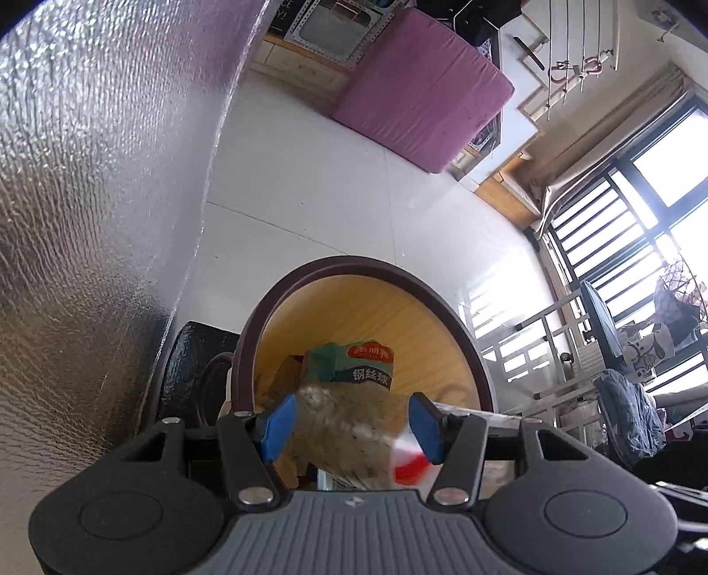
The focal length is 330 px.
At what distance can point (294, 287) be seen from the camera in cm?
24.7

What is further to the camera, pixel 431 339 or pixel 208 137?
pixel 431 339

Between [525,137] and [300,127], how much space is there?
1.393m

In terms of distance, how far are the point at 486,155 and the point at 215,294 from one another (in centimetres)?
185.1

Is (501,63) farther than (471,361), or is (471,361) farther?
(501,63)

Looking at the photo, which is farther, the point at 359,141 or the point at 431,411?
the point at 359,141

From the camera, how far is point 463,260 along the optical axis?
1.490 metres

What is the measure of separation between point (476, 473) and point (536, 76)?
211.6 centimetres

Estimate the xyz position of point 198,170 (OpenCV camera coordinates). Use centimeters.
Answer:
(-14.2, -14.0, 25.7)

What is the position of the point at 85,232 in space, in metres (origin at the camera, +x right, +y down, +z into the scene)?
(-0.107, -0.036, 0.096)

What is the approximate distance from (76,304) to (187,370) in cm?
34.3

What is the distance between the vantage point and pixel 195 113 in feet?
0.559

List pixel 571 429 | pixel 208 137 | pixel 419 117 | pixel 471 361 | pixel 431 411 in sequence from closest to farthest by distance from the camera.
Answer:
pixel 431 411 < pixel 208 137 < pixel 471 361 < pixel 571 429 < pixel 419 117

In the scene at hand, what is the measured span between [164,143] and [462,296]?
51.99 inches

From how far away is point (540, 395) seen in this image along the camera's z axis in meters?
1.310

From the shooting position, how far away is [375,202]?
1304 mm

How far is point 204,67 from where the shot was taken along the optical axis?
138mm

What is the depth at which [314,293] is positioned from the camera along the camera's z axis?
28.5 cm

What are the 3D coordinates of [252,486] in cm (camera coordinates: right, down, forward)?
(-2.2, 3.6, 6.5)

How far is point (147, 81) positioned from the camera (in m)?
0.086

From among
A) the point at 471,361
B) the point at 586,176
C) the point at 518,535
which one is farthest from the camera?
the point at 586,176

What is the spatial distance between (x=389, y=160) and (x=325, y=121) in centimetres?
39.2

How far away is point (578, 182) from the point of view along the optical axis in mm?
1951
